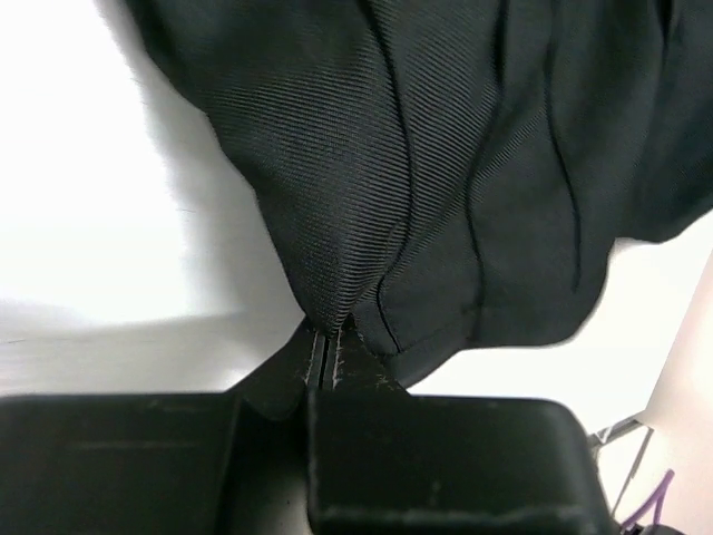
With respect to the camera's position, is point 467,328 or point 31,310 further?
point 467,328

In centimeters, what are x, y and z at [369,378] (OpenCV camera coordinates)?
(0.4, 2.2, 8.7)

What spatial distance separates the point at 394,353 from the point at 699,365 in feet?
2.213

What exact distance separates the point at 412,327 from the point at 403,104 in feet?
0.303

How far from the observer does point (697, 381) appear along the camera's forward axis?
630mm

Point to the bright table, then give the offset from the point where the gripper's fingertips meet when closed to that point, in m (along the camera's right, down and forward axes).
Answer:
(100,222), offset (-0.070, -0.031, -0.020)

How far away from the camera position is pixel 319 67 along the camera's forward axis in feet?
0.358

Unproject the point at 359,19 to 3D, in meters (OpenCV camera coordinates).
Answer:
(0.003, -0.064, 0.109)

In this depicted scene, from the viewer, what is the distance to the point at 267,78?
10.8cm

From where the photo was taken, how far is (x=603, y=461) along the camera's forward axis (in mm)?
588

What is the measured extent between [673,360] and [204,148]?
0.755 metres

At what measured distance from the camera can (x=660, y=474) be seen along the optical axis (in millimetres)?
669

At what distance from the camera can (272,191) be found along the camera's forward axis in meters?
0.116

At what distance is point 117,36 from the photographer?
11.8 centimetres

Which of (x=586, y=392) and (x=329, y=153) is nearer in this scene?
(x=329, y=153)

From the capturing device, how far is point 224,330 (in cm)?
16.9

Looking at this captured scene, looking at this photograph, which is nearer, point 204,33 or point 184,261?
point 204,33

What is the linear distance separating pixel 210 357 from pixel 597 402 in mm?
485
